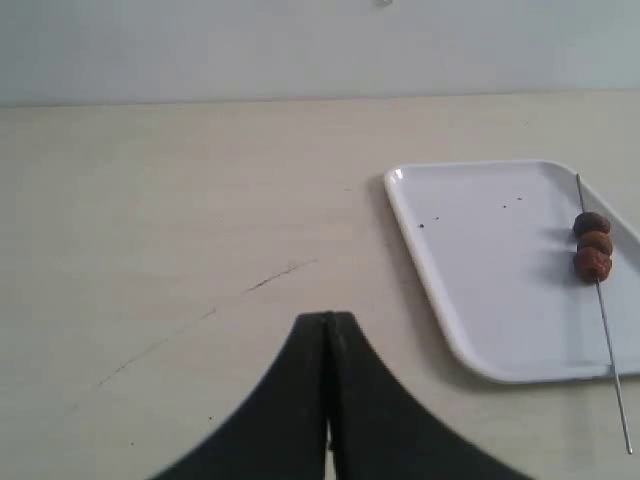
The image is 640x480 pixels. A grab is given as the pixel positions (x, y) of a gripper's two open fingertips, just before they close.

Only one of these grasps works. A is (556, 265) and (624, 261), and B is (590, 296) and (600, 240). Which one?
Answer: A

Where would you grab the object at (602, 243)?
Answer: [[557, 255], [623, 274]]

